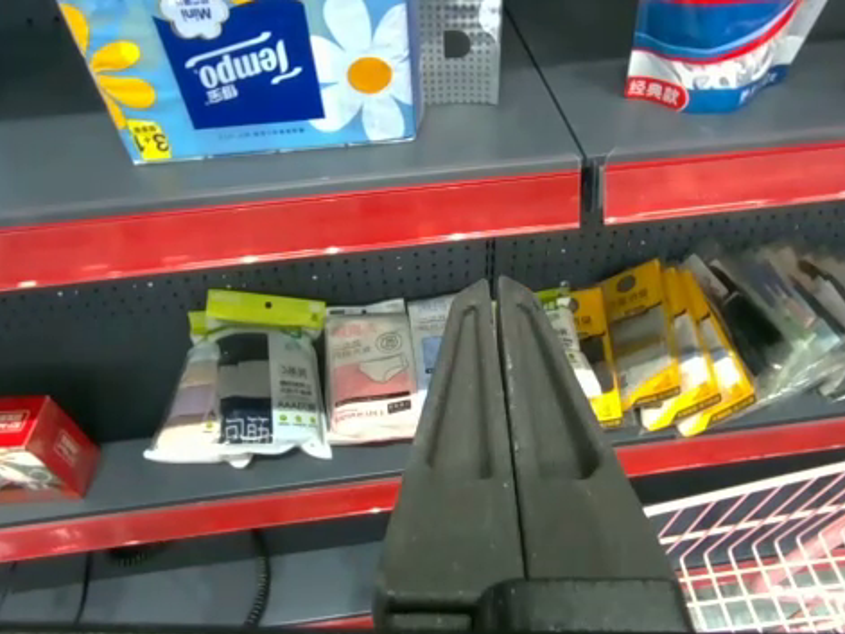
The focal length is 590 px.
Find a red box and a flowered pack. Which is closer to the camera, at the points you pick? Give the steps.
Red box: at (0, 449), depth ≈ 61.0 cm
Flowered pack: at (226, 74), depth ≈ 37.5 cm
Depths: 37.5 < 61.0
Closer: flowered pack
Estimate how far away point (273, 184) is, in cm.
39.3
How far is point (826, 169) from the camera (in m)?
0.444
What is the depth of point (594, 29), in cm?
56.4
